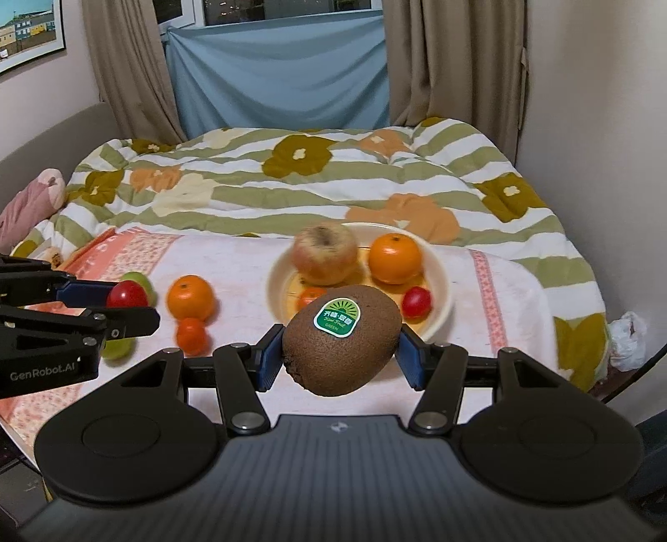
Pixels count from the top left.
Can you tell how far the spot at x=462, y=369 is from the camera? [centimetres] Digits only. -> 8.0
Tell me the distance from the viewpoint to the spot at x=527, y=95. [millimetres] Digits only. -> 1045
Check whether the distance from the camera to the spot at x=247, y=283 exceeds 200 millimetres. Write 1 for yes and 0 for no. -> 1
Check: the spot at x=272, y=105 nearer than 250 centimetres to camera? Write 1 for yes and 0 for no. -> 1
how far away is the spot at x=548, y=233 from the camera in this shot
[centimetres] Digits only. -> 60.6
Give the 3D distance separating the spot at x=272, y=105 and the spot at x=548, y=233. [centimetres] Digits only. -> 137.8
